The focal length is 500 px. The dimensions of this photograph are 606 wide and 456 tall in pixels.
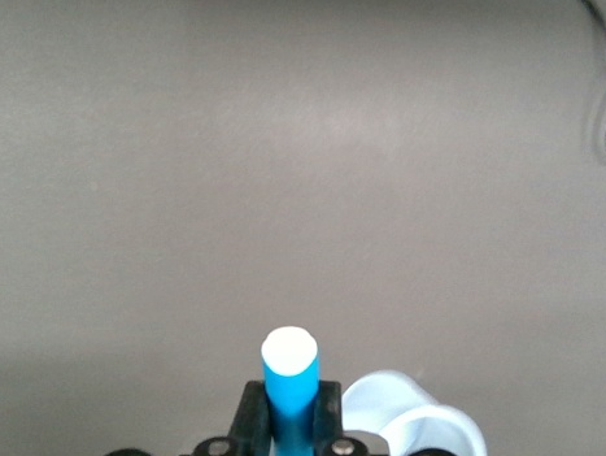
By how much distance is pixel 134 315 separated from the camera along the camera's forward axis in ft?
1.279

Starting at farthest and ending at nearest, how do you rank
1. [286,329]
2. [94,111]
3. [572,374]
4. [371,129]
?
1. [572,374]
2. [371,129]
3. [94,111]
4. [286,329]

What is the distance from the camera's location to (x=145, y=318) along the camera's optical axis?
0.392 meters

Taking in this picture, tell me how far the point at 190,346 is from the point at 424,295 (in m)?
0.204

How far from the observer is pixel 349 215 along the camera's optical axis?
0.422 m

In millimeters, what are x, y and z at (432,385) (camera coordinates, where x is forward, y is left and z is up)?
(442, -116, -141)

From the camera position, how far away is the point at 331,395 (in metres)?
0.148

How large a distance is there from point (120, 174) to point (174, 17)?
0.128m

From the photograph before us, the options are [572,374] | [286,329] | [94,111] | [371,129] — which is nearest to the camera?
[286,329]

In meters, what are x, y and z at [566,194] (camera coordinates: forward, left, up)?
(0.463, -0.246, 0.031)

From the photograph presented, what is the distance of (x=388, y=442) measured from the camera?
0.371 meters

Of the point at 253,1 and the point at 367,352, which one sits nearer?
the point at 253,1

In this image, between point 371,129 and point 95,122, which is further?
point 371,129

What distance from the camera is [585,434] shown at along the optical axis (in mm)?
476

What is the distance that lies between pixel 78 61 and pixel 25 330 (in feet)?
0.669

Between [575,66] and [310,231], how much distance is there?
0.293 metres

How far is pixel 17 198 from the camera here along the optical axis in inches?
14.63

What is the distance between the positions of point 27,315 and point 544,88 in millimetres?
474

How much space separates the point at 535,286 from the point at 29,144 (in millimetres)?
441

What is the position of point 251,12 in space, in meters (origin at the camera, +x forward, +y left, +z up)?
(0.401, 0.041, 0.170)

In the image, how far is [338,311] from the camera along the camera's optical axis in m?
0.422

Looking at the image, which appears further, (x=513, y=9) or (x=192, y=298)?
(x=513, y=9)

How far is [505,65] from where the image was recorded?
446 millimetres
